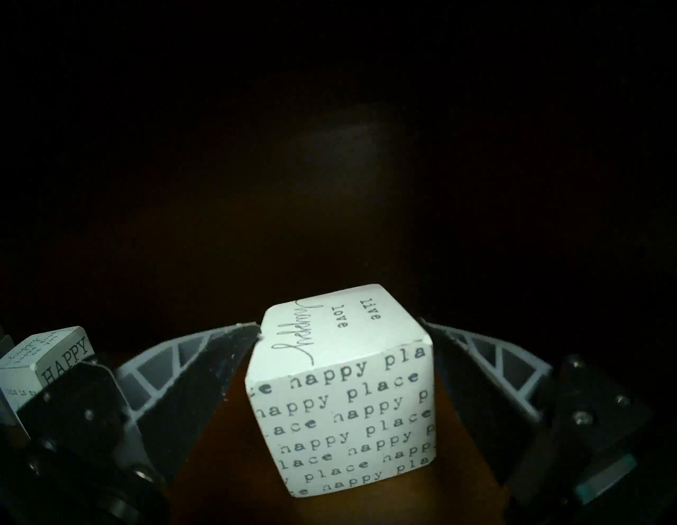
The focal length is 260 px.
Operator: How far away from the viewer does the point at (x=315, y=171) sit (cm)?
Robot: 29.0cm
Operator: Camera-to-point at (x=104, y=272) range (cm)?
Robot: 31.7cm
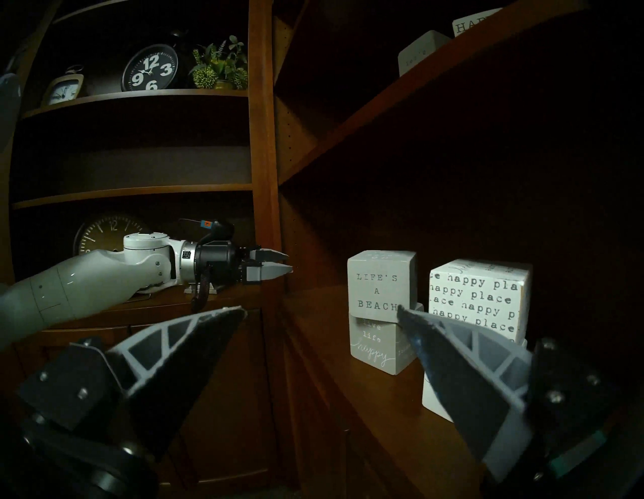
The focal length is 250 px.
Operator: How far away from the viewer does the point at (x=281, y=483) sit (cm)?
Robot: 77.8cm
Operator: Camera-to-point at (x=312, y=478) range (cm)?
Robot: 60.6cm
